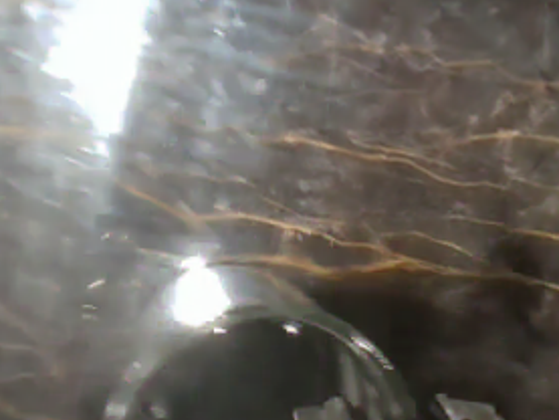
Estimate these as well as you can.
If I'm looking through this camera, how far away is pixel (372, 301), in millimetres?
That's 356 mm.
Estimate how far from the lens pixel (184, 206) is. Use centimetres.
Around 34.3 cm.
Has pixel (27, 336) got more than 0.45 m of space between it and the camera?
no
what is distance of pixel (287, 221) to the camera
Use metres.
It's roughly 0.349 m from the lens.
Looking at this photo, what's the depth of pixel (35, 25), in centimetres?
I'd estimate 33.0 cm.
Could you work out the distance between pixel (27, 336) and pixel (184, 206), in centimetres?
Approximately 7.6 cm.
